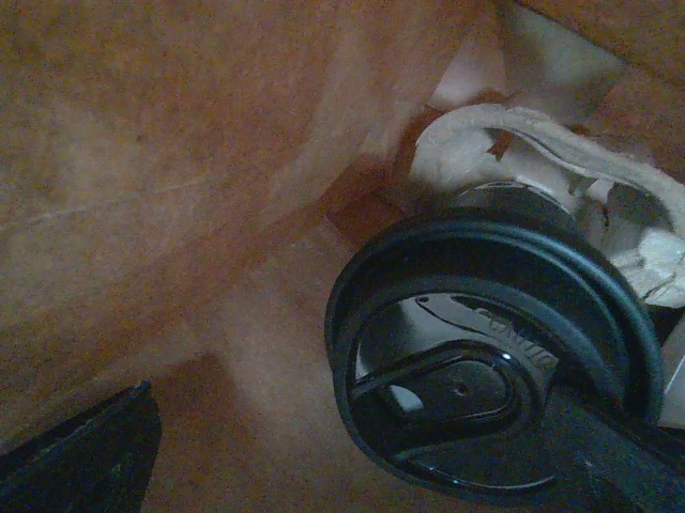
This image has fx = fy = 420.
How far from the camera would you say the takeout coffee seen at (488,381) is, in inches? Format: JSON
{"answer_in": 3.9}
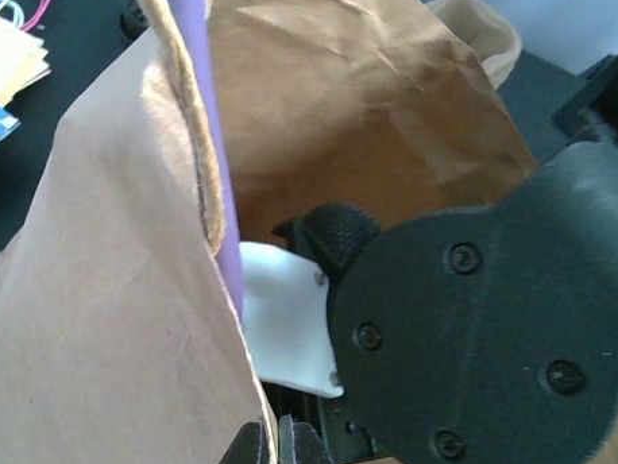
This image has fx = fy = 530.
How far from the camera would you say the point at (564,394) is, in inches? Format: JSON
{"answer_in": 3.6}
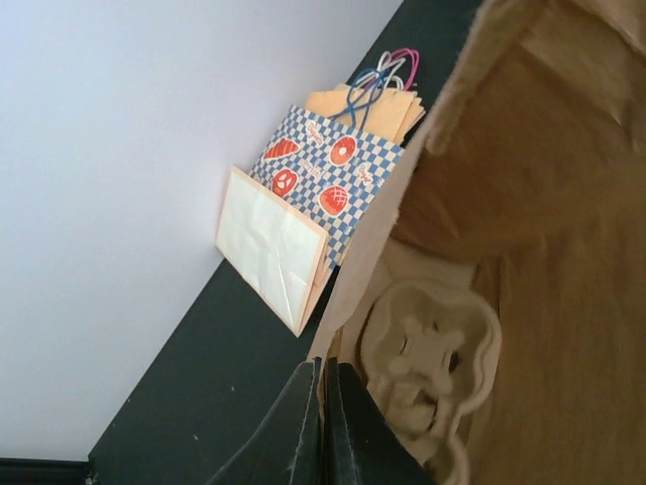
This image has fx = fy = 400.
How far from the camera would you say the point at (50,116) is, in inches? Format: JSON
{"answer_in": 18.9}
